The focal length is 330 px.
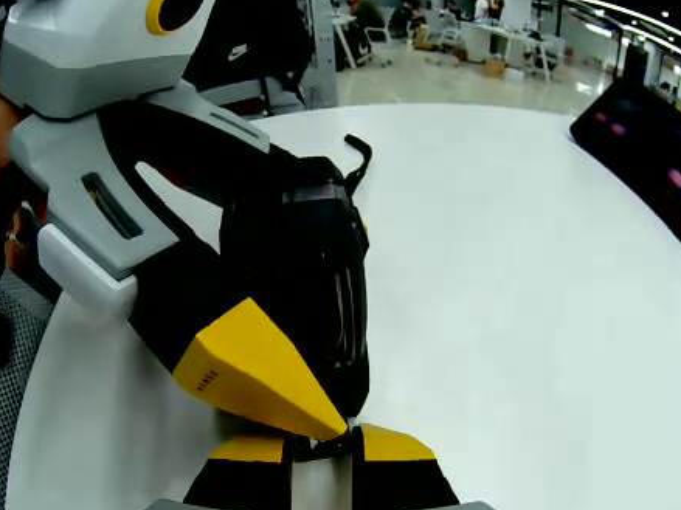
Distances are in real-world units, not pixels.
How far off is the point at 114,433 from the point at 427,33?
5.006 metres

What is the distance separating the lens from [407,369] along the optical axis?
0.150 meters

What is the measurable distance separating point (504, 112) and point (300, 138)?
295mm

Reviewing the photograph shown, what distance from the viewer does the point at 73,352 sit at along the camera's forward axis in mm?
160

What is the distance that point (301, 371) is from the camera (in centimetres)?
9.1

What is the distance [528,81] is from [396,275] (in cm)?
435.1

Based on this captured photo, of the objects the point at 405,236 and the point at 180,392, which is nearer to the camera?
the point at 180,392

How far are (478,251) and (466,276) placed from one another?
2.5 cm

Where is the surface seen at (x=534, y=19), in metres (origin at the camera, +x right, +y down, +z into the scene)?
(2.802, -3.359, 3.160)

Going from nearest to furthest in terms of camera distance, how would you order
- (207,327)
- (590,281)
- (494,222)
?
(207,327)
(590,281)
(494,222)

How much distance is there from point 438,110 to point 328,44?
58.8 centimetres

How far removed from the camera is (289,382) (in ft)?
0.286

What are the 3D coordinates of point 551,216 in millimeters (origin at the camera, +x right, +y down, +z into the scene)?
(169, -32, 223)

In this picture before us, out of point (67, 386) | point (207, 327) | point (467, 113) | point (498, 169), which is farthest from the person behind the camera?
point (467, 113)

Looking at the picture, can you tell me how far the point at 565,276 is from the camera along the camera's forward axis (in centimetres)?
17.8

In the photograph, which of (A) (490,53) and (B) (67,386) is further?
(A) (490,53)

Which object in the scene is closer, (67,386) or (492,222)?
(67,386)

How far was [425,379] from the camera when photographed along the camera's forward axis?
0.145 m

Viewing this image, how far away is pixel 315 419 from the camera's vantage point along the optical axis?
0.292 feet

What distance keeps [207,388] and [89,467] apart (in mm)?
121

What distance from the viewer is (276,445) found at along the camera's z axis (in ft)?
0.293

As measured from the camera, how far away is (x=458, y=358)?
150 mm

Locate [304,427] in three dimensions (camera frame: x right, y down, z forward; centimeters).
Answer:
(-1.1, 5.3, 9.1)
